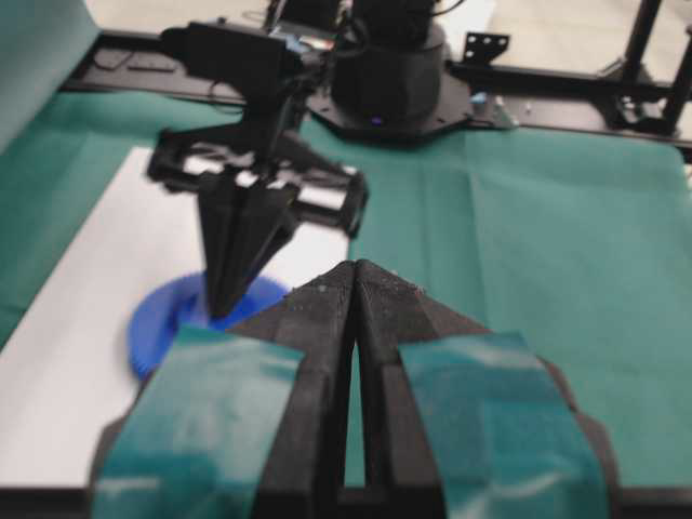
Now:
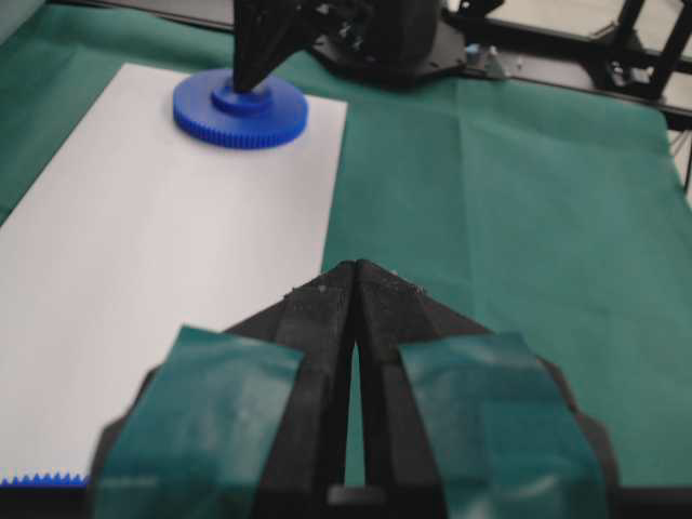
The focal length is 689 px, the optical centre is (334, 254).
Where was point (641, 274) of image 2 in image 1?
[668, 324]
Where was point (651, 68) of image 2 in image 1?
[663, 101]
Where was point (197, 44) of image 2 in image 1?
[204, 121]
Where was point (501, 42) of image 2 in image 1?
[508, 88]
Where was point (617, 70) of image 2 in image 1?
[629, 106]
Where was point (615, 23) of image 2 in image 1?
[622, 58]
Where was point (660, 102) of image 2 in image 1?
[673, 136]
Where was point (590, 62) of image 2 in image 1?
[600, 100]
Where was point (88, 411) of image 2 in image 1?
out of view
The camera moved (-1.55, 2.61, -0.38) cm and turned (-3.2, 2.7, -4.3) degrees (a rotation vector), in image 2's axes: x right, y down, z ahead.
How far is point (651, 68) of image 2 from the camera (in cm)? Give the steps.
Match in image 1: (663, 101)
Lens distortion: small
Without the rotation = (663, 101) rotated by (3.2, -2.7, 4.3) degrees = (640, 88)
Shift in y = 88 - 68 = 20 px
Pixels from centre = 88 - 254 = -166 px
Depth = (focal length * move down - pixels from centre * move ahead) / shift = (689 * 2.61 - (-166) * (-0.38)) / 20 = (1798.29 - 63.08) / 20 = 1735.21 / 20 = 86.8 cm
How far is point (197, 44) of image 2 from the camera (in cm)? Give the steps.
Match in image 1: (204, 121)
Lens distortion: small
Without the rotation = (204, 121) rotated by (3.2, -2.7, 4.3) degrees = (180, 68)
Shift in y = 68 - 44 = 24 px
Pixels from centre = 68 - 254 = -186 px
Depth = (focal length * move down - pixels from centre * move ahead) / shift = (689 * 2.61 - (-186) * (-0.38)) / 24 = (1798.29 - 70.68) / 24 = 1727.61 / 24 = 72.0 cm
